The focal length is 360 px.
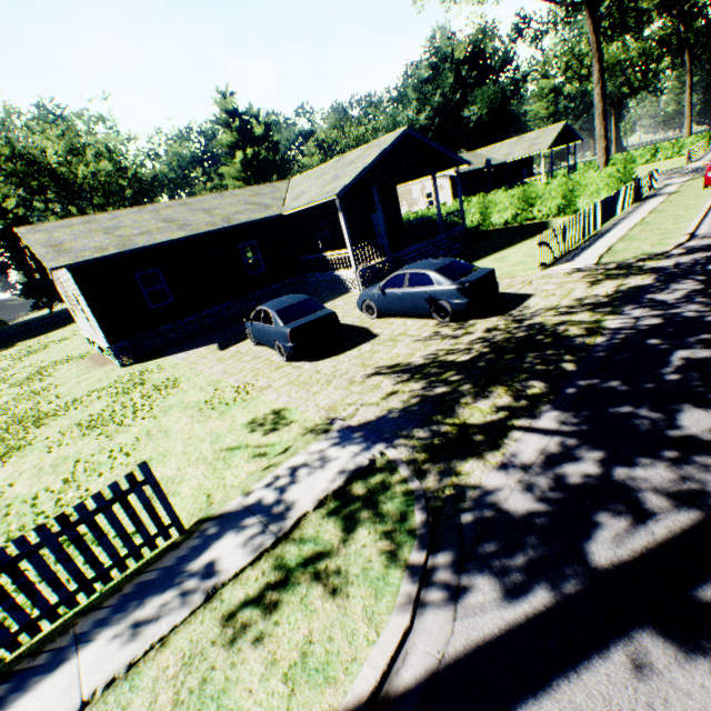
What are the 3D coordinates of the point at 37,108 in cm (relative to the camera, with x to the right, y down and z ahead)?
(-6228, -4837, 6956)

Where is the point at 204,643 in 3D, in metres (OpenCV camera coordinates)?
(-1.52, 2.92, 3.60)

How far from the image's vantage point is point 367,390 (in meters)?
7.92

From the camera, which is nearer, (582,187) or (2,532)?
(2,532)

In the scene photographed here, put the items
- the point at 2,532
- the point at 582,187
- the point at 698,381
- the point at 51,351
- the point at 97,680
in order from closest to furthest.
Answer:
the point at 97,680
the point at 698,381
the point at 2,532
the point at 582,187
the point at 51,351

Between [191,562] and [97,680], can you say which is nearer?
[97,680]

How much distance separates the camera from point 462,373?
7.39 metres

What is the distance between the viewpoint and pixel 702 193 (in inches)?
707

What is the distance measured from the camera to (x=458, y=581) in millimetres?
3611

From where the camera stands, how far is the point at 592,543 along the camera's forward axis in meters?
3.62

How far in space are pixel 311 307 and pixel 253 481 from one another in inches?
244

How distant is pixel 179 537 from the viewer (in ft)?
16.6

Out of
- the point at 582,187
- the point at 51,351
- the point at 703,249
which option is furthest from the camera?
the point at 51,351

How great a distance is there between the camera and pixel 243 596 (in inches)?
156

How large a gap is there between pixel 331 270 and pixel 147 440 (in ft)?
45.1

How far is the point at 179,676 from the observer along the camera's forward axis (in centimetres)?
338

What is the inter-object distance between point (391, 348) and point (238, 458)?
195 inches

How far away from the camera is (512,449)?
16.8 feet

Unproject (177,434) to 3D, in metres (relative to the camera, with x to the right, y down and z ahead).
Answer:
(-4.14, 1.85, 8.26)

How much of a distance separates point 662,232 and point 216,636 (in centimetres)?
1772

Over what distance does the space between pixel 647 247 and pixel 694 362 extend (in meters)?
8.46

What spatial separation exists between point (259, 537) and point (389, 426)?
2.74 meters

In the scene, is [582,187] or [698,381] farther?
[582,187]
